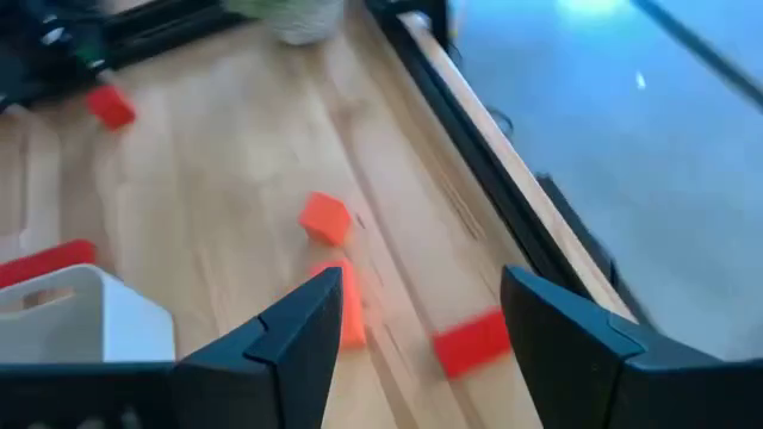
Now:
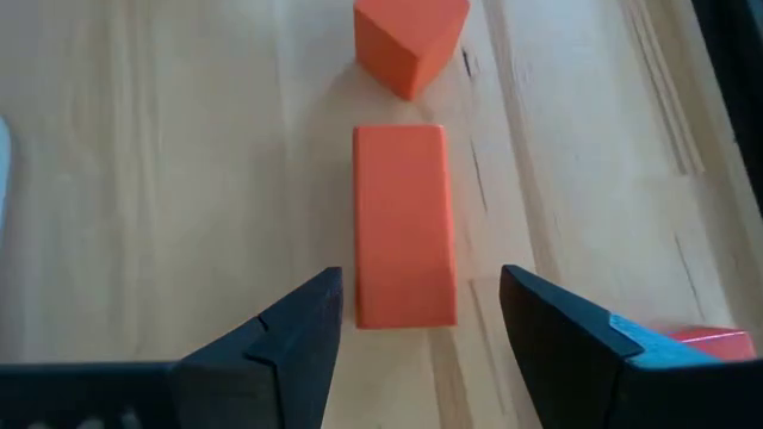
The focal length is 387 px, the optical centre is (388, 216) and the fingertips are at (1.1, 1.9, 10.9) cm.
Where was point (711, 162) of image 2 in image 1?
[488, 229]
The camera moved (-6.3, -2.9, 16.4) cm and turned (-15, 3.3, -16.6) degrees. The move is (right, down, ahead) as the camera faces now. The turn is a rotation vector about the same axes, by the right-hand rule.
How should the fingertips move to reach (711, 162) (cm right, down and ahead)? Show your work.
Same point in image 1: (488, 229)
Lens distortion: small
With the camera's turn undone = (488, 229) rotated by (15, -3.3, 16.6) degrees = (473, 153)
Parallax in x = 473 - 711 = -238 px
Pixels from centre = 473 - 388 = 85 px
Depth = (focal length × move right - pixels from centre × move ahead) / parallax = (387 × (-6.3) - 85 × 16.4) / (-238) = (-2438.1 - 1394) / (-238) = -3832.1 / (-238) = 16.1 cm
Right of the camera ≈ 13.6 cm
Down from the camera ≈ -2.3 cm
From the fingertips = (right, down, depth) - fingertips = (13.6, -2.3, 16.1) - (1.1, 1.9, 10.9) = (12.5, -4.2, 5.2) cm
Between the fingers? no
